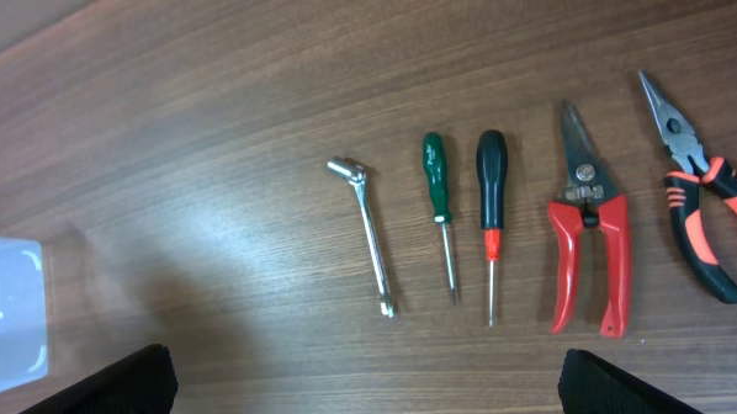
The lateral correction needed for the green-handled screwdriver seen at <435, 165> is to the right.
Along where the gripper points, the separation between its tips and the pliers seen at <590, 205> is 7.6 inches.
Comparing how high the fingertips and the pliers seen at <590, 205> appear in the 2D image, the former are lower.
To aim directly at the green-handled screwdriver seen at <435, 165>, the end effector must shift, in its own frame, down.
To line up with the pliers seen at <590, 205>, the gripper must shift right.
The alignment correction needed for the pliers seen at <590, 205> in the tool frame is 6.2 inches to the right and 1.4 inches down.
